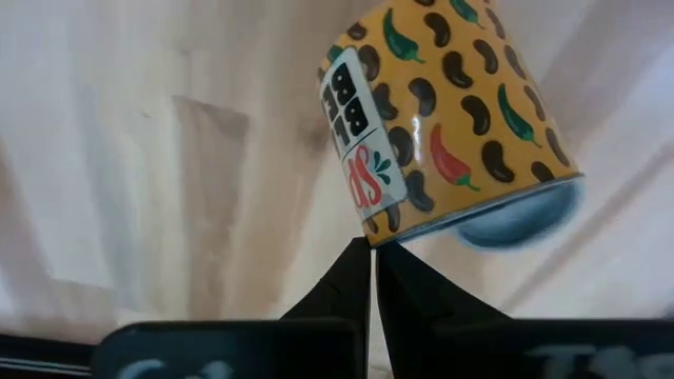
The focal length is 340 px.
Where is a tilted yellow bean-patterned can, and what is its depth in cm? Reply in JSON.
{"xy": [448, 117], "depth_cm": 8.5}
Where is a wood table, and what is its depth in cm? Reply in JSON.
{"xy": [138, 158], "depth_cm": 19.4}
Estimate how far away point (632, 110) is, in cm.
17.5
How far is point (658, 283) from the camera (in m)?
0.268
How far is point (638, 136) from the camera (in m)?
0.185
